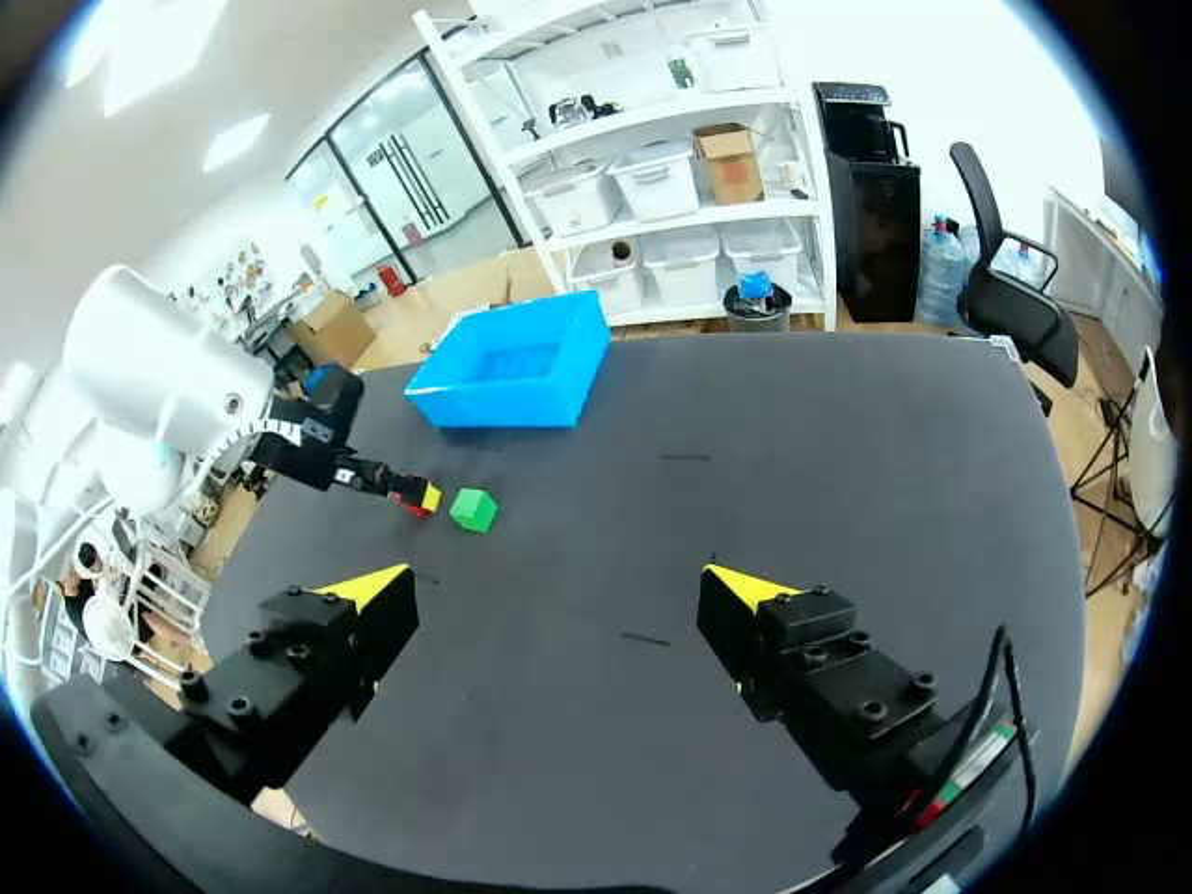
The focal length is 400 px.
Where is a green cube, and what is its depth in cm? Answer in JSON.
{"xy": [474, 507], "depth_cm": 35.3}
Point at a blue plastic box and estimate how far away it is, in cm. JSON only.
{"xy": [513, 365], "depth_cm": 54.2}
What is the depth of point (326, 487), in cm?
28.9
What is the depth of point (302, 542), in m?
0.463
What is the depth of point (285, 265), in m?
3.359
